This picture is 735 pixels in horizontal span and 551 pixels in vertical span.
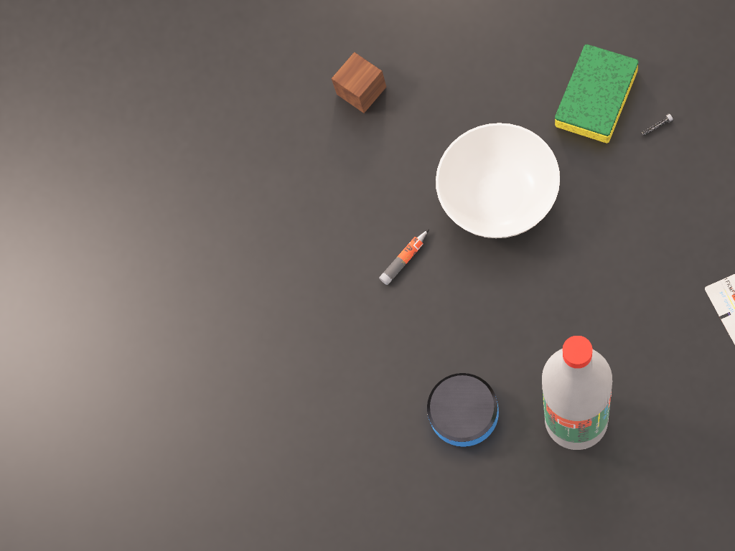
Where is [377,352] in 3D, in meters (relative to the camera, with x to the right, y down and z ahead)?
(0.012, 0.096, 1.782)

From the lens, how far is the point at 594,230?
1796 millimetres

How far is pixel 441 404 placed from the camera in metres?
1.713

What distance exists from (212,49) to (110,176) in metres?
0.224

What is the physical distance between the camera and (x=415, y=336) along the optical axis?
1.782m

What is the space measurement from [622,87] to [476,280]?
312 mm

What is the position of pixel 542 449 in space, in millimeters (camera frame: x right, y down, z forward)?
(211, 209, 1714)

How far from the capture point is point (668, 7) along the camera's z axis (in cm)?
188.4

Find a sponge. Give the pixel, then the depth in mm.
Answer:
(596,93), 1827 mm

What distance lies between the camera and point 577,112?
1.822 metres

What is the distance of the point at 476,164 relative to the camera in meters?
1.836

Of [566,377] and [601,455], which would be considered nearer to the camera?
[566,377]

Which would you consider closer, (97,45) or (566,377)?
(566,377)

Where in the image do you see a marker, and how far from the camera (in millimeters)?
(403, 258), 1803 millimeters

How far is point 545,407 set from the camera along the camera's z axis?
1616 millimetres

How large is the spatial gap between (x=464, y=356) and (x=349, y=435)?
0.173 meters

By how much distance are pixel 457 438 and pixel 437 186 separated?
1.046ft

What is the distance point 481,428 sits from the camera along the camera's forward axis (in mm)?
1697

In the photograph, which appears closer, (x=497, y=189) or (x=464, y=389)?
(x=464, y=389)
